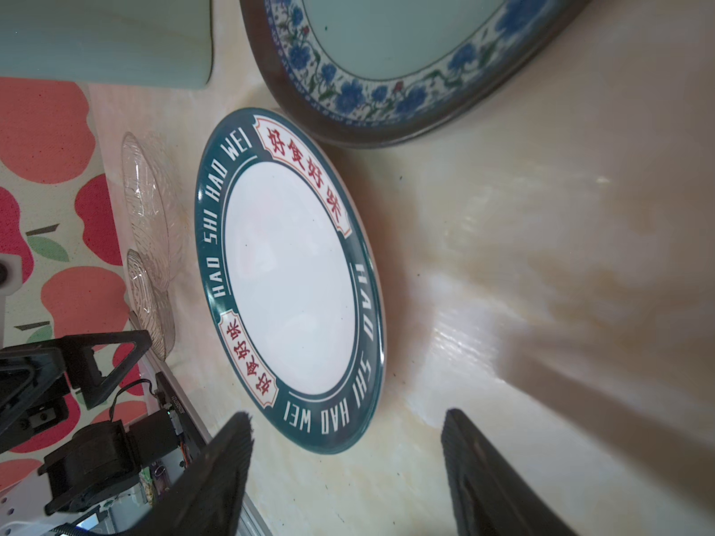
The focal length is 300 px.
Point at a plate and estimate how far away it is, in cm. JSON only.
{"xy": [289, 274], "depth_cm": 17.6}
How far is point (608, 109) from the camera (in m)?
0.07
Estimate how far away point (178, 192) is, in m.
0.29
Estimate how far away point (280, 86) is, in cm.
12.8
